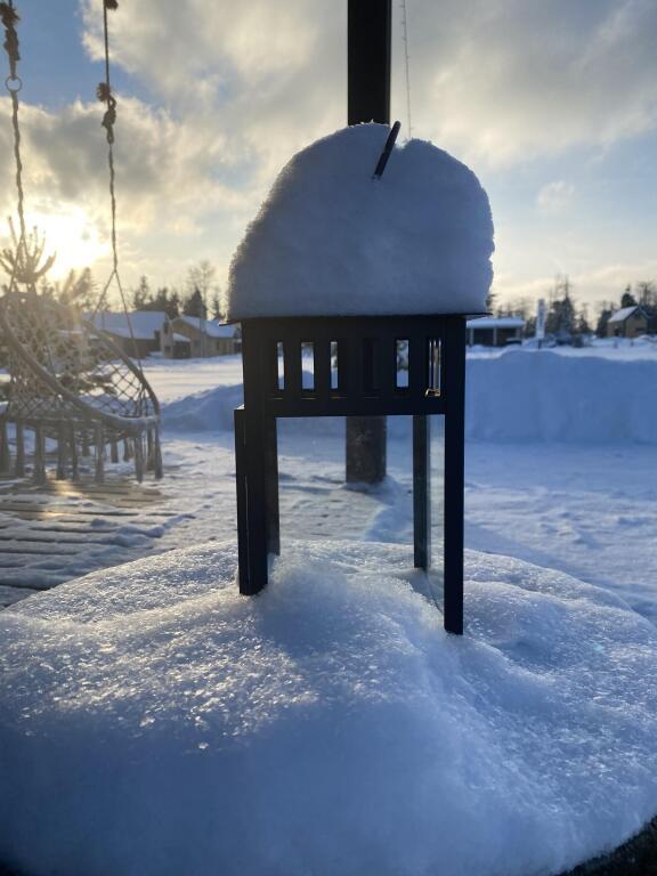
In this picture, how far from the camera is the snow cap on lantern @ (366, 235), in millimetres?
~487 millimeters

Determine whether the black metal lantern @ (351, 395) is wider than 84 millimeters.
yes

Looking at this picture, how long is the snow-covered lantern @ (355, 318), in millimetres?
~347 millimeters

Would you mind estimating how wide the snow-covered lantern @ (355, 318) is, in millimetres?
~173 millimeters

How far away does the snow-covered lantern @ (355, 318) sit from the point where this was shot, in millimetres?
~518 millimeters

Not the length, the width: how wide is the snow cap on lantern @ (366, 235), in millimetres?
~184 millimeters

